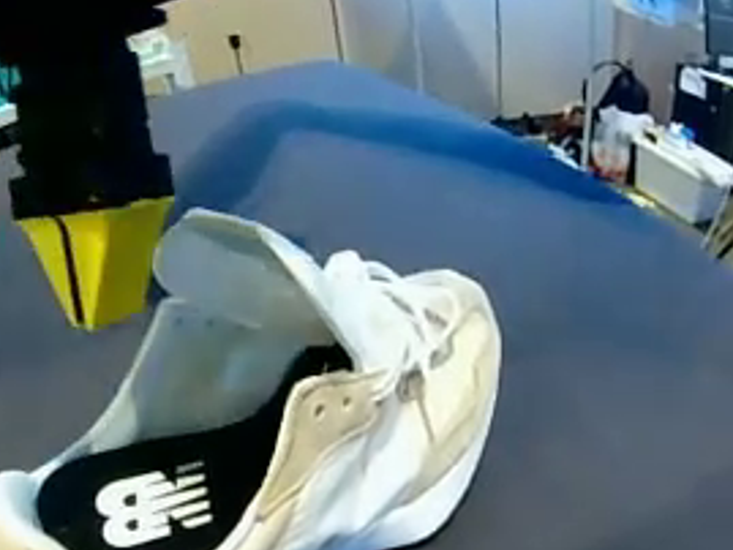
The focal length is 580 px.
How distant is the point at <382, 183> from the point at <579, 300>, in meters? Just the number.
0.24
Along the viewing direction, how far away is the point at <341, 20>, in meters? Just the number.
2.12
Which one is closer to the lens, the point at <382, 183> or the point at <614, 232>, in this image?
point at <614, 232>
How far apart, point to point, are the point at <341, 20> and the point at <570, 50>, in meters? Just the number.
1.25
Which object lies further away from the lens, the point at <579, 300> or the point at <268, 6>?
point at <268, 6>
the depth at the point at <570, 50>, in meters? Just the number.
2.66
How much distance separates the camera from the point at <649, 159>, in meters? Just the number.
2.24
